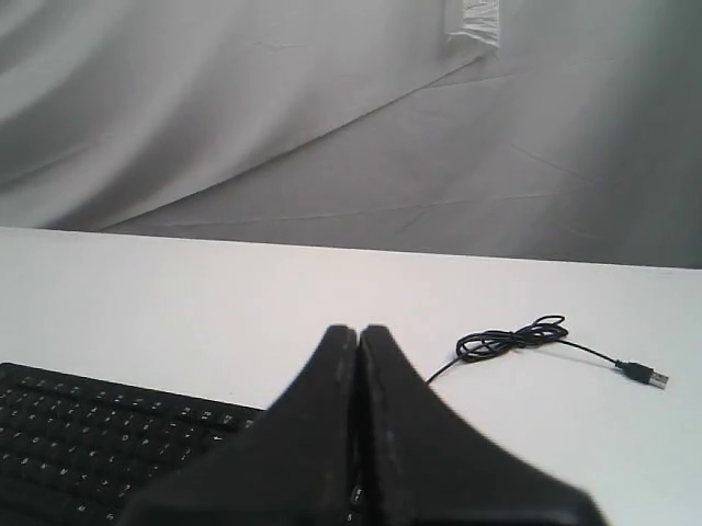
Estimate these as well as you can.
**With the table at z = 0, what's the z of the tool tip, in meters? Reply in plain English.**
The drop is 0.244 meters.

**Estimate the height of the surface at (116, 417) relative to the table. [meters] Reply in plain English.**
Its height is 0.023 meters.

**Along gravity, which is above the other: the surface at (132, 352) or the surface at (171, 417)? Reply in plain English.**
It's the surface at (171, 417).

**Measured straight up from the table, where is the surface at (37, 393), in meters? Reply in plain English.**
Its height is 0.024 meters.

